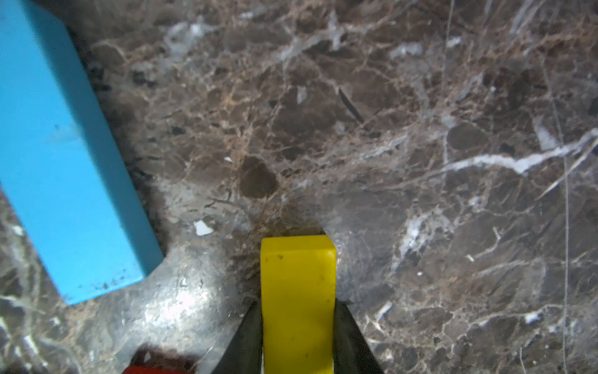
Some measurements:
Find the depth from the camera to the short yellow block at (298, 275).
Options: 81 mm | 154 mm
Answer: 81 mm
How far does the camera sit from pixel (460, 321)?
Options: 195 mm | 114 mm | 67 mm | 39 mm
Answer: 114 mm
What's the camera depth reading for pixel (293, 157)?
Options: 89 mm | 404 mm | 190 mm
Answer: 89 mm
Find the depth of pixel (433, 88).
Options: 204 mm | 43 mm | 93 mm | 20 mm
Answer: 93 mm
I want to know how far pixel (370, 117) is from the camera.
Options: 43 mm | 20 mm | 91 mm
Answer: 91 mm
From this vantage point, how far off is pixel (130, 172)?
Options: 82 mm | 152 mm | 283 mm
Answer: 82 mm
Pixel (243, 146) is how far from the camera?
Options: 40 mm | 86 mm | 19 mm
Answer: 86 mm
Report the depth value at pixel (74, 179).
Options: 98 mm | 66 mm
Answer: 66 mm
